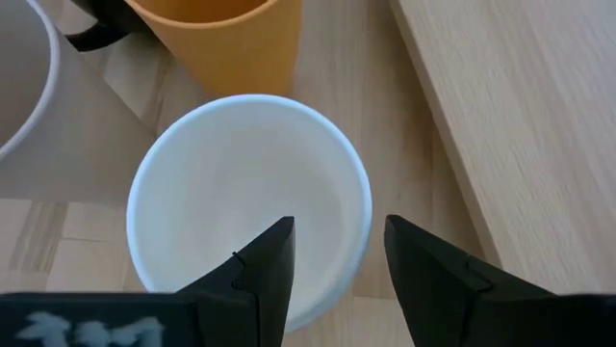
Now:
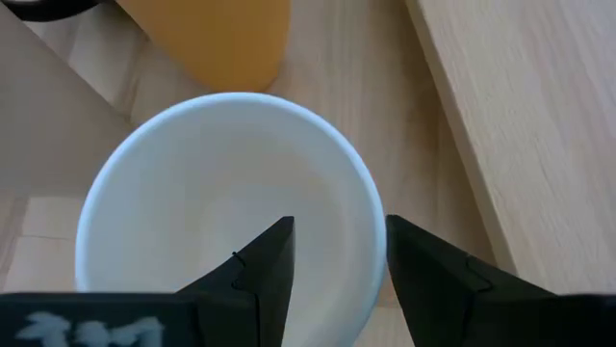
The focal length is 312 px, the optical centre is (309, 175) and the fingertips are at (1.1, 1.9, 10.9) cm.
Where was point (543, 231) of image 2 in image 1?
[524, 229]
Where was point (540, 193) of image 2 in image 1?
[520, 195]
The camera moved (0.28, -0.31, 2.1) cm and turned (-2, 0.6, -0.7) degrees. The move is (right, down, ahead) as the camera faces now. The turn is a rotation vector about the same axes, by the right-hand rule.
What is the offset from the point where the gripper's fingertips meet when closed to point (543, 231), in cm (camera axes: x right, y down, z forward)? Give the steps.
Same point in image 1: (524, 229)
Lens distortion: small
With the camera's turn undone = (524, 229) rotated by (2, -0.6, 0.7) degrees = (517, 220)
Parallax in x = 517 - 543 = -26 px
Pixels from centre = 517 - 309 = 208 px
Depth = (focal length * move right - pixels from centre * move ahead) / parallax = (312 * 0.28 - 208 * 2.1) / (-26) = (87.36 - 436.8) / (-26) = -349.44 / (-26) = 13.4 cm
Right of the camera = (x - centre x) * depth / focal length = (543 - 309) * 13.4 / 312 = 10.0 cm
Down from the camera = (y - centre y) * depth / focal length = (231 - 175) * 13.4 / 312 = 2.4 cm
From the fingertips = (right, down, depth) - fingertips = (10.0, 2.4, 13.4) - (1.1, 1.9, 10.9) = (8.9, 0.5, 2.5) cm
If I closed now, would that point be between the fingertips? no
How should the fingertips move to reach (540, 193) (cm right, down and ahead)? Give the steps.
Same point in image 1: (520, 195)
Lens distortion: small
With the camera's turn undone = (520, 195) rotated by (2, -0.6, 0.7) degrees = (515, 187)
Parallax in x = 515 - 540 = -25 px
Pixels from centre = 515 - 309 = 206 px
Depth = (focal length * move right - pixels from centre * move ahead) / parallax = (312 * 0.28 - 206 * 2.1) / (-25) = (87.36 - 432.6) / (-25) = -345.24 / (-25) = 13.8 cm
Right of the camera = (x - centre x) * depth / focal length = (540 - 309) * 13.8 / 312 = 10.2 cm
Down from the camera = (y - centre y) * depth / focal length = (193 - 175) * 13.8 / 312 = 0.8 cm
From the fingertips = (right, down, depth) - fingertips = (10.2, 0.8, 13.8) - (1.1, 1.9, 10.9) = (9.1, -1.1, 2.9) cm
If I closed now, would that point be between the fingertips? no
